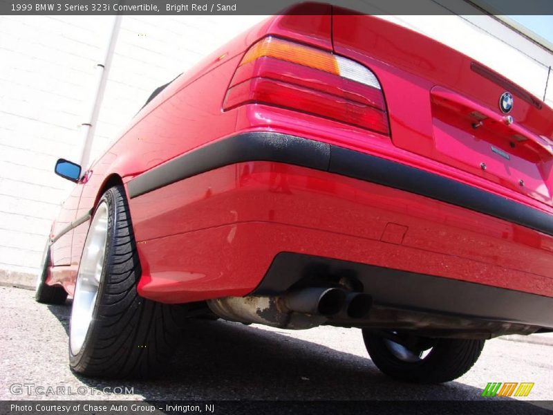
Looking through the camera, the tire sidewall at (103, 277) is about 7 ft away.
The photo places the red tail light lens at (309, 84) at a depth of 6 ft.
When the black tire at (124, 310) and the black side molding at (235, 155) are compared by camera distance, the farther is the black tire.
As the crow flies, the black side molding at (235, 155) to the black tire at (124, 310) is 2 ft.
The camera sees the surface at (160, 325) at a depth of 7 ft.
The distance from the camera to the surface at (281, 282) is 6 ft.
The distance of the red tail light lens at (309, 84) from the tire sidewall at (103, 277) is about 3 ft.
